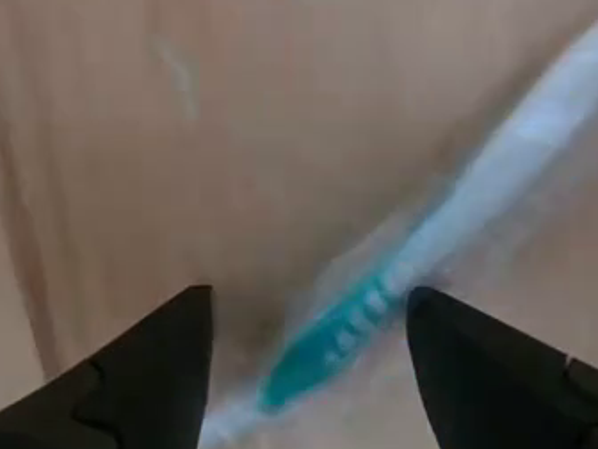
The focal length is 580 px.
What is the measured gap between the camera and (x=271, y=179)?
10.6 centimetres

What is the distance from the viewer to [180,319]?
0.293 feet

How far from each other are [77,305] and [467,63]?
8.5cm

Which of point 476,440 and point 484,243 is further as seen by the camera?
point 484,243

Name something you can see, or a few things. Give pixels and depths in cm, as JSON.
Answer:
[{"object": "teal-and-white toothbrush", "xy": [435, 230], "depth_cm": 11.4}]

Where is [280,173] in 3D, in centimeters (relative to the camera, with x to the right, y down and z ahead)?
(-0.4, -0.9, 10.6)

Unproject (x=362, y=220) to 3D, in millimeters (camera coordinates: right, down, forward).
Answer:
(12, -1, 111)

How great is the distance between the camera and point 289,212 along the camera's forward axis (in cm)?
10.9

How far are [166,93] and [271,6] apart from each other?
2.3 cm

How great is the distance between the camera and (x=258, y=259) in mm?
110

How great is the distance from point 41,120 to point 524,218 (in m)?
0.09

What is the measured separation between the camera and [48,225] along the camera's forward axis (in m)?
0.10

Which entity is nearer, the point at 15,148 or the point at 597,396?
the point at 597,396

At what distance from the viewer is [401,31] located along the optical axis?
0.10 metres

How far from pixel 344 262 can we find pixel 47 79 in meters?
0.06

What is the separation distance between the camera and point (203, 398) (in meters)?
0.10

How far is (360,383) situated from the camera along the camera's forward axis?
0.12 m

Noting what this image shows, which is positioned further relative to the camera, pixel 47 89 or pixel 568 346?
pixel 568 346
